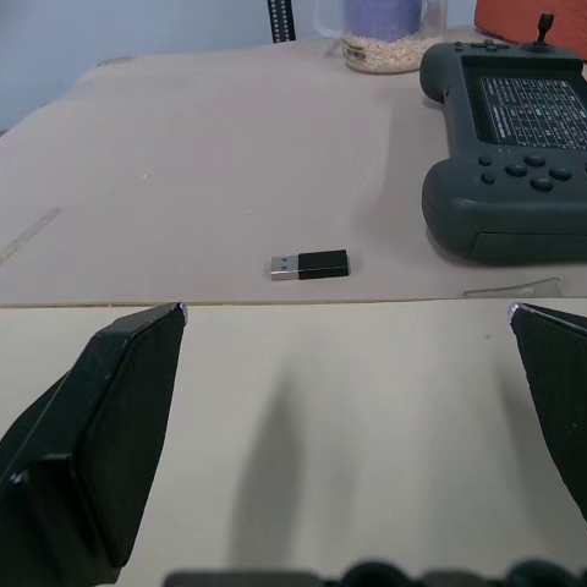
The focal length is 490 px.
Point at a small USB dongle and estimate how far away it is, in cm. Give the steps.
Pixel: (311, 263)
Edges: (269, 269), (349, 262)
Apparent size = √((349 - 269)² + (269 - 262)²) = 80 px
True size ≈ 3.5 cm
Depth = focal length × true size / apparent size = 490 × 3.5 / 80 = 21.4 cm
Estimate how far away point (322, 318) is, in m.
0.19
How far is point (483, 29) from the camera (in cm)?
44.3
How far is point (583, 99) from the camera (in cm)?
25.6
